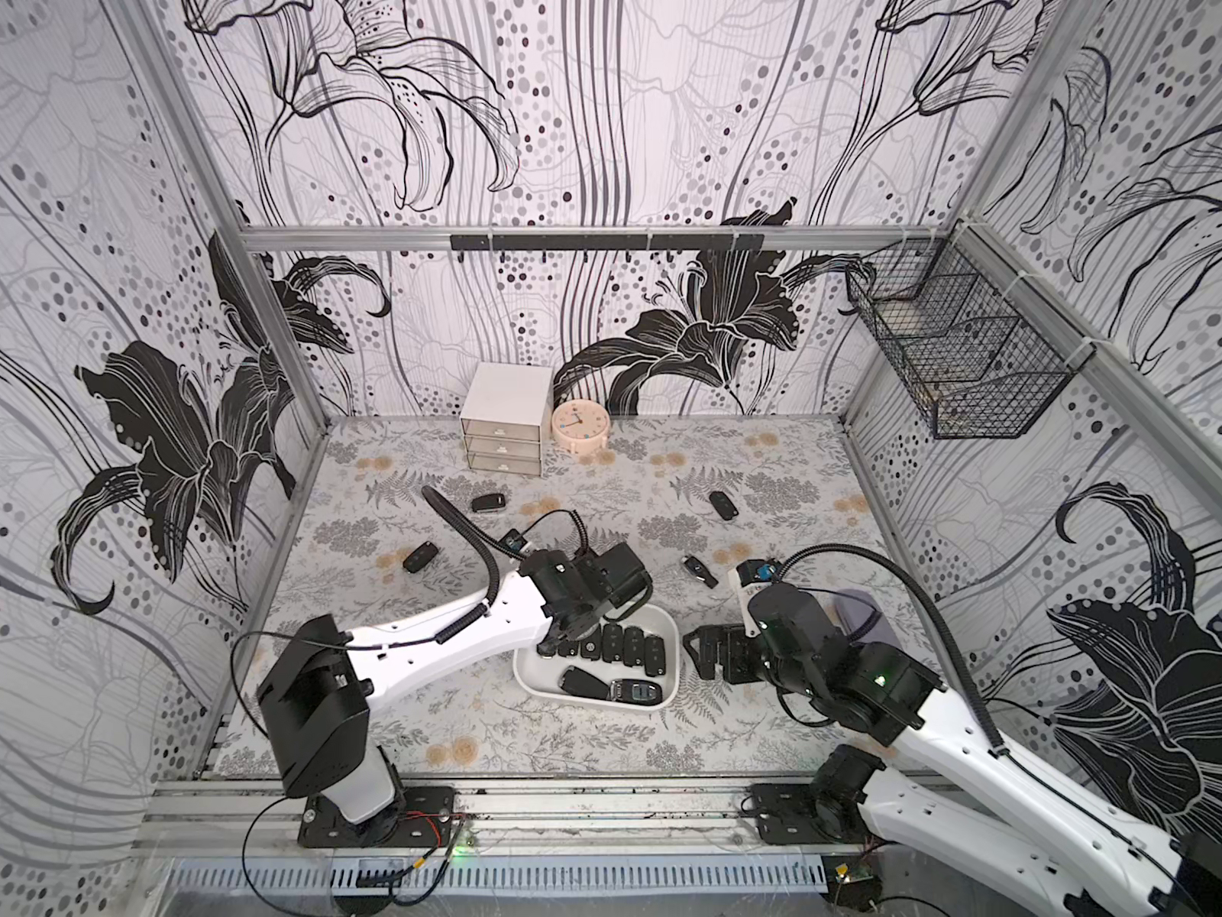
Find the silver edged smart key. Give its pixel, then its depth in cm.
(631, 690), 84.5 cm
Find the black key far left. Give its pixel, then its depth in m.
(579, 683), 0.860 m
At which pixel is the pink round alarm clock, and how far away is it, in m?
(577, 427), 1.186 m
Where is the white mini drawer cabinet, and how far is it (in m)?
(505, 413), 1.050 m
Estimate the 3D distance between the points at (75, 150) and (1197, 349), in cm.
125.4
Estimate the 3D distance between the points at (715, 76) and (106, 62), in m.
0.778
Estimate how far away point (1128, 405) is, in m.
0.637
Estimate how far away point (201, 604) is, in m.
0.874
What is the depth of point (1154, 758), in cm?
63.2
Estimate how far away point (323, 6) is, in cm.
71.0
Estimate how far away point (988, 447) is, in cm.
88.3
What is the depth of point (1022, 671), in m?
0.816
